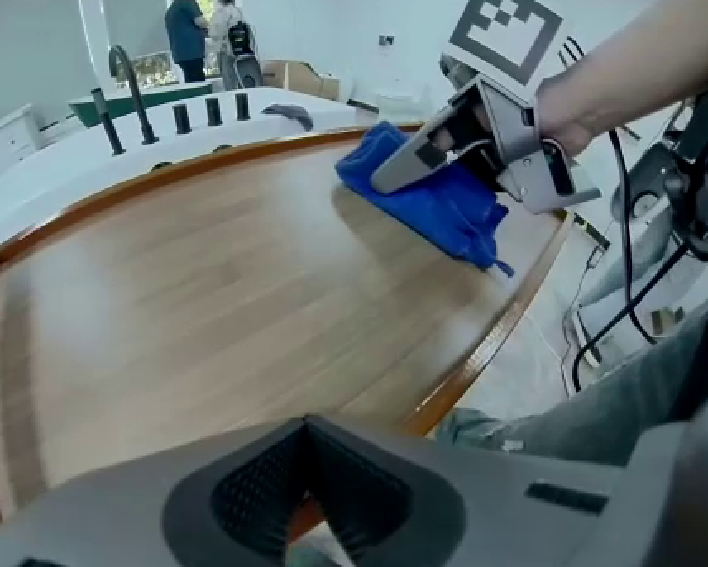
[request] Tell me the distance from the viewpoint to pixel (429, 219). Answer in a sentence.
[reply] The depth at pixel (429, 219) is 21.3 cm.
[request] Tell me the distance from the viewpoint to pixel (171, 220). Answer in a sentence.
[reply] The depth at pixel (171, 220) is 17.4 cm.
[request] Tell me the distance from the viewpoint to pixel (138, 351). Answer in a sentence.
[reply] The depth at pixel (138, 351) is 10.8 cm.
[request] Tell me the distance from the viewpoint to pixel (325, 372). Answer in a sentence.
[reply] The depth at pixel (325, 372) is 13.2 cm.
[request] Tell me the distance from the viewpoint to pixel (296, 86). Answer in a sentence.
[reply] The depth at pixel (296, 86) is 234.3 cm.
[request] Tell me the distance from the viewpoint to pixel (215, 109). Answer in a sentence.
[reply] The depth at pixel (215, 109) is 61.0 cm.
[request] distance from camera to pixel (121, 311)? Answer in a sentence.
[reply] From the viewpoint of this photo, pixel (121, 311) is 11.8 cm away.
